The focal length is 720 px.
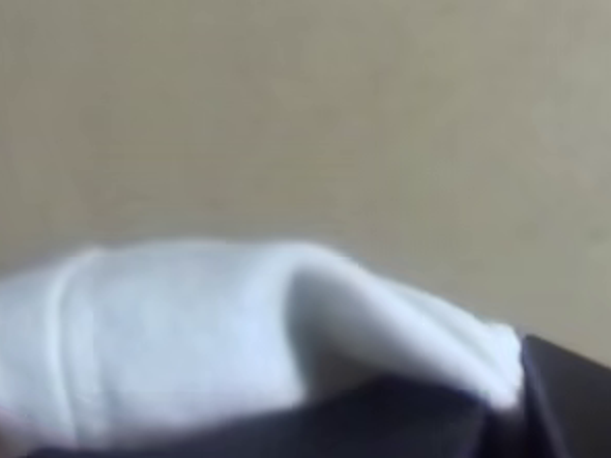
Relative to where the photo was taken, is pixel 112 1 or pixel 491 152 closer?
pixel 491 152

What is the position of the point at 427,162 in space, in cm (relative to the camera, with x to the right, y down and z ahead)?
(3.2, -1.7, 18.6)

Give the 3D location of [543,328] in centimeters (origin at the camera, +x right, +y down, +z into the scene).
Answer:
(6.0, 2.6, 17.5)

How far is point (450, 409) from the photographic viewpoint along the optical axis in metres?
0.080

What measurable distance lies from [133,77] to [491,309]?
12.4 centimetres

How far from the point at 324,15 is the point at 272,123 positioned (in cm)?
3.4

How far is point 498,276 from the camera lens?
179mm

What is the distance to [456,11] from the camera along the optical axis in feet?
0.620

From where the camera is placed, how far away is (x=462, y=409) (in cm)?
8.0

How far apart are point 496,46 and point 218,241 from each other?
93 mm

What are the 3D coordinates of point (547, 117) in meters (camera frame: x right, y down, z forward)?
(0.064, -0.030, 0.180)

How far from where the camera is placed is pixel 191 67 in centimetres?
20.6

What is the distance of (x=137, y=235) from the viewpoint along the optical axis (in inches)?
8.05

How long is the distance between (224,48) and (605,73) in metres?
0.109

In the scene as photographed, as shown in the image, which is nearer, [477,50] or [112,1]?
[477,50]

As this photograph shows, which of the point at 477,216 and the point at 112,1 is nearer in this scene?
the point at 477,216

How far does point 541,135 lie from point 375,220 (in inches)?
1.95

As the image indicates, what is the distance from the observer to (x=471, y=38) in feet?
0.614

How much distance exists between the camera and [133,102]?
21.0 centimetres

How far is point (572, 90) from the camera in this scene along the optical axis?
0.179 meters
